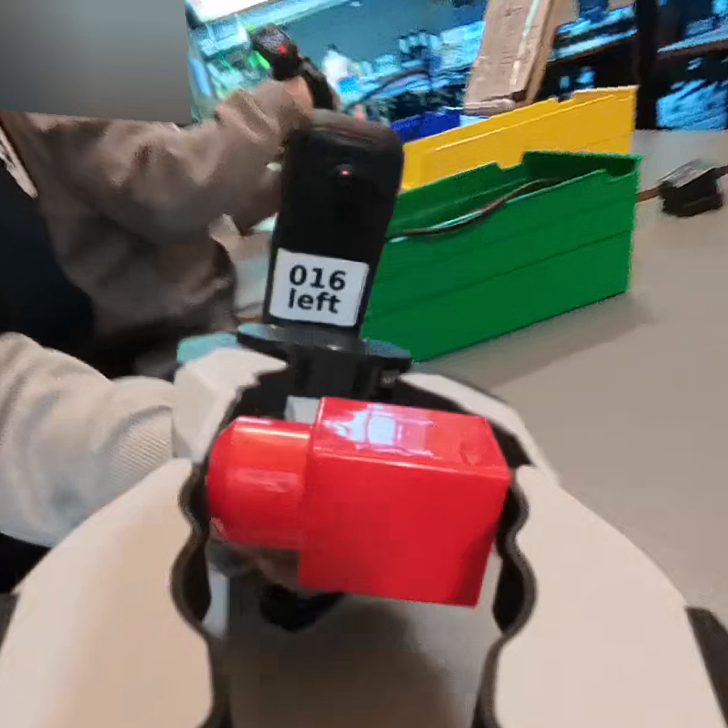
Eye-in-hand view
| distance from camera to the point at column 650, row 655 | 7.8 cm |
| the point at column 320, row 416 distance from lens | 13.5 cm |
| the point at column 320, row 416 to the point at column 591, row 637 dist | 7.1 cm |
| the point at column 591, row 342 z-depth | 50.4 cm |
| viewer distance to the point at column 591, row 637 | 8.0 cm |
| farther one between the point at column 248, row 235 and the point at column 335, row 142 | the point at column 248, row 235 |
